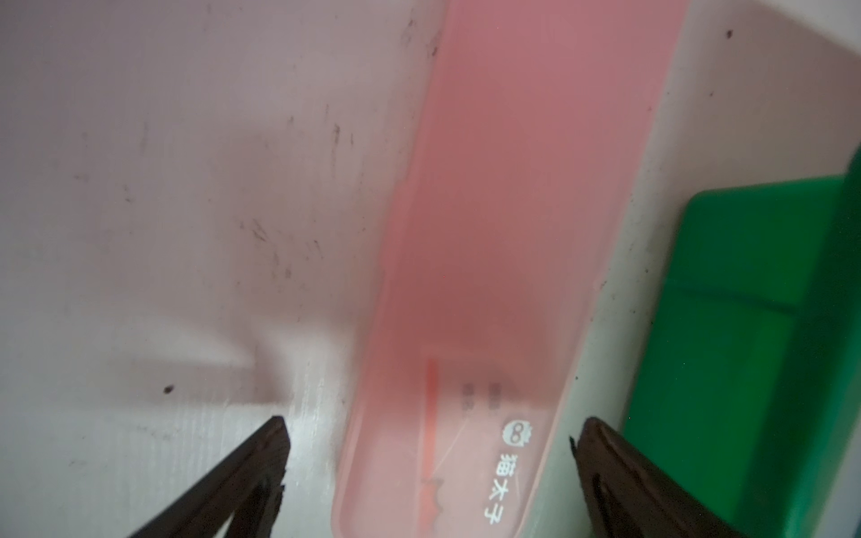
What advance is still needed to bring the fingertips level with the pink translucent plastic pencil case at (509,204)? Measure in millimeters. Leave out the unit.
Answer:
45
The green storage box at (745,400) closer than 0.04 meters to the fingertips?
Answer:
no
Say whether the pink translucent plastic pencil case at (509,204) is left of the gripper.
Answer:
no
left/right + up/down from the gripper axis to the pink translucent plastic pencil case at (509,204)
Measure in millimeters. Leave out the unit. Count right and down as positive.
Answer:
[28, -57]
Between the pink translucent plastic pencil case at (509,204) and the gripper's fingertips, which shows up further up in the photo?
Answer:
the pink translucent plastic pencil case at (509,204)
